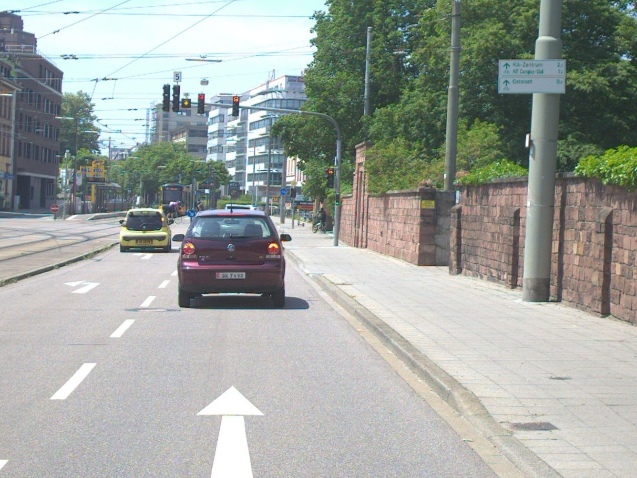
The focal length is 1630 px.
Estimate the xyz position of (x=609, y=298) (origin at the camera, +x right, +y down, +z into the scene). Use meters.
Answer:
(3.88, 0.79, 21.90)

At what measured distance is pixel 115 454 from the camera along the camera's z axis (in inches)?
396

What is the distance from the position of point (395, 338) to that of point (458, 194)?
23.6m

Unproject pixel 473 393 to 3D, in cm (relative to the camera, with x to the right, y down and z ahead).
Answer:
(117, 117, 1242)

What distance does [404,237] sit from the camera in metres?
49.5

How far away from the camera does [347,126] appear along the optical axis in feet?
246

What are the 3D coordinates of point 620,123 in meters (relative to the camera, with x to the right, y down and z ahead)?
(11.59, -4.42, 63.06)

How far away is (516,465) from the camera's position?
9.73m

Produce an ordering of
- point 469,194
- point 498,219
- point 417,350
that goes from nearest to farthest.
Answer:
point 417,350 → point 498,219 → point 469,194

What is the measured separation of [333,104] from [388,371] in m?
60.6

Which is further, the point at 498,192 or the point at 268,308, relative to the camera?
the point at 498,192

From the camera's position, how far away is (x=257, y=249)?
77.7ft

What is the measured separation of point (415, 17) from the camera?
7555cm

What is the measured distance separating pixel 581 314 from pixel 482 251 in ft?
45.5

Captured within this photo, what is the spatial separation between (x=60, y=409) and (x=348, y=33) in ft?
223

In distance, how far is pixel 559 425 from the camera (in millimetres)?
11389

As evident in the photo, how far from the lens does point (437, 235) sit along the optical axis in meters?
41.7

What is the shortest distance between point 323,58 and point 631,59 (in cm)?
2084

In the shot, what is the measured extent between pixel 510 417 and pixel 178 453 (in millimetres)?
2771

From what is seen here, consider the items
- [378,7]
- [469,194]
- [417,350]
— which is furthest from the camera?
[378,7]

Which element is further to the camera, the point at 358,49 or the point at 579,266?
the point at 358,49

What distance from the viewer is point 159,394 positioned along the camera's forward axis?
1292 centimetres
